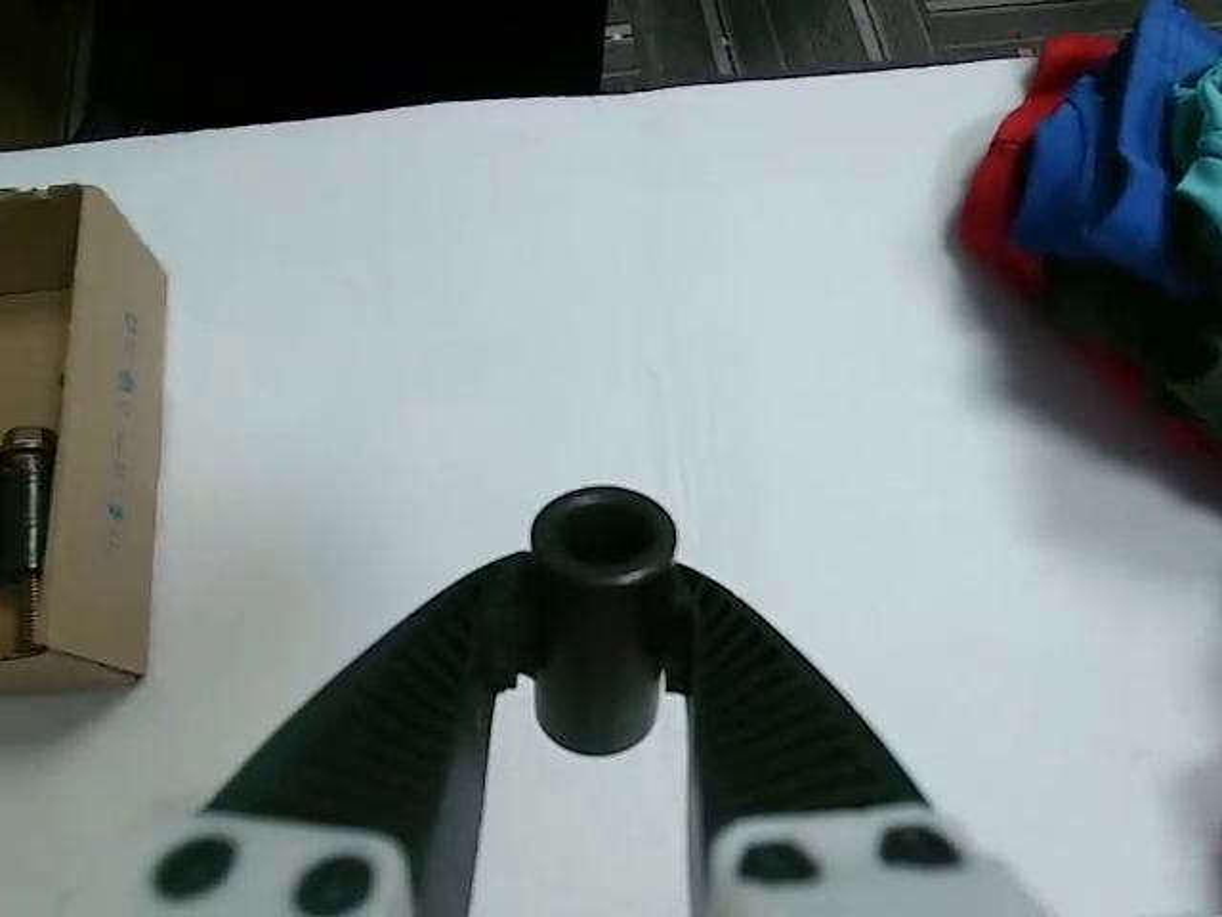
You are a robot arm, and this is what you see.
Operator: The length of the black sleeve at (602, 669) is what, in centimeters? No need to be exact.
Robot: 4
